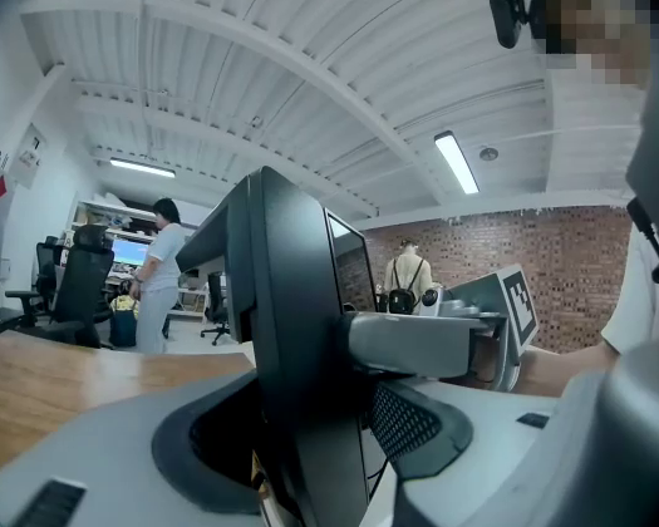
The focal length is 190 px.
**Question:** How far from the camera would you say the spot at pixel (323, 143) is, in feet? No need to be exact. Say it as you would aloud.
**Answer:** Eight feet.

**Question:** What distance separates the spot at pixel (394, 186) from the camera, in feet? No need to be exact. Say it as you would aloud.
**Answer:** Ten feet.

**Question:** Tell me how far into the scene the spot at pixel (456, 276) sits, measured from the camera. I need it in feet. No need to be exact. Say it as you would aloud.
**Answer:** Nine feet.

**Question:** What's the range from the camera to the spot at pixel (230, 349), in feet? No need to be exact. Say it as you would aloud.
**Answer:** Seven feet.

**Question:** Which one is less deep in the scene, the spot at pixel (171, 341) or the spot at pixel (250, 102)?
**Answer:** The spot at pixel (250, 102).

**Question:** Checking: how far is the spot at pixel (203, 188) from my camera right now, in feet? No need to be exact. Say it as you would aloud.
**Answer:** Eleven feet.

